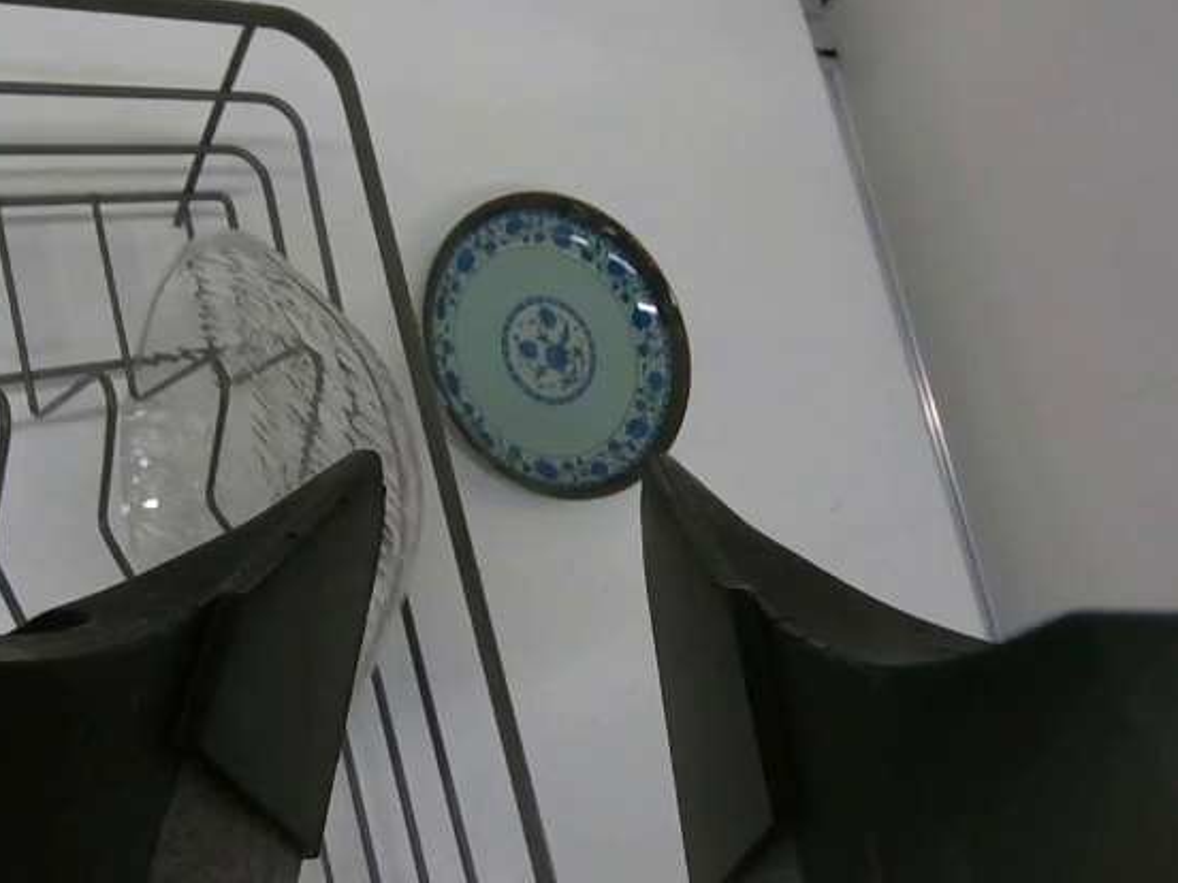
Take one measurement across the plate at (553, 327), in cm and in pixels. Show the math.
Real span ≈ 14.9 cm
Edge pixels: (497, 202), (617, 489)
Apparent span = √((617 - 497)² + (489 - 202)²) = 311 px
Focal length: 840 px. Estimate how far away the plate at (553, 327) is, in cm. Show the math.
Depth = focal length · real span / apparent span = 840 · 14.9 / 311 = 40.2 cm
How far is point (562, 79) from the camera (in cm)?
46.1
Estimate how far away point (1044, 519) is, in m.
0.57
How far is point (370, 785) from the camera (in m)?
0.32
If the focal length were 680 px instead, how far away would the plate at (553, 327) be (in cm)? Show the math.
Depth = focal length · real span / apparent span = 680 · 14.9 / 311 = 32.6 cm
